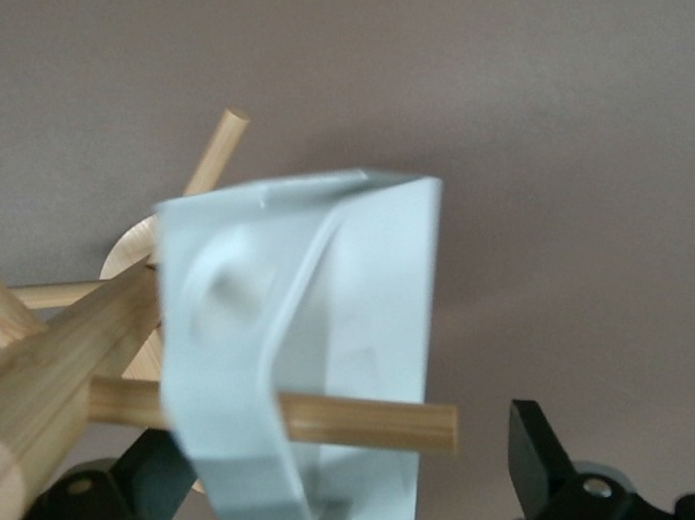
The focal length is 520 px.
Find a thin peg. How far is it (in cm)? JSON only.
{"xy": [370, 421], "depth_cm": 10.6}
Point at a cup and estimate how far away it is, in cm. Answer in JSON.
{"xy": [346, 296], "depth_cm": 12.5}
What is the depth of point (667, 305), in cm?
46.1
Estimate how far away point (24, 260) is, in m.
0.331
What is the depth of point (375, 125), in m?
0.380
